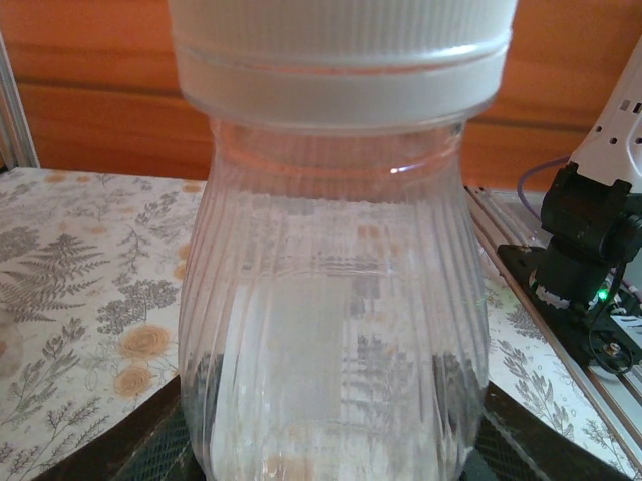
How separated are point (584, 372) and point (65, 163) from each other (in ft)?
2.614

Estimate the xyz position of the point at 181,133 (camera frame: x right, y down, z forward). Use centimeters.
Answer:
(-23.4, -17.6, 64.9)

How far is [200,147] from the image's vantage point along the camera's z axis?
660 mm

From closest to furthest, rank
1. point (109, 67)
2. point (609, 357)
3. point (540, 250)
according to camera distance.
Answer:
point (609, 357) < point (540, 250) < point (109, 67)

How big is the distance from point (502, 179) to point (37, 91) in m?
0.799

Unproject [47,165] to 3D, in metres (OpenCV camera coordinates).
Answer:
(-0.477, -0.129, 0.674)

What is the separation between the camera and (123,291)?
15.50 inches

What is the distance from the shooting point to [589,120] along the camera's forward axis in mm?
660

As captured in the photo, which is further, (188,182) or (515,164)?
(515,164)

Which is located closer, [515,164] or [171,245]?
[171,245]

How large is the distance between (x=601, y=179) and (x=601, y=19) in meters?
0.391

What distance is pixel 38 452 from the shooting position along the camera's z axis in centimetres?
25.3

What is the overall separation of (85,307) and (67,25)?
45.2 centimetres

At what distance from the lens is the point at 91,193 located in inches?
22.07

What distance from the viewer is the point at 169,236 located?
1.596ft

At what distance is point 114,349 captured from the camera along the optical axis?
330 mm

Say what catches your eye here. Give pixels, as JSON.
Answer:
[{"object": "clear bottle", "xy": [330, 321]}]

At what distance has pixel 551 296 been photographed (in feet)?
1.388
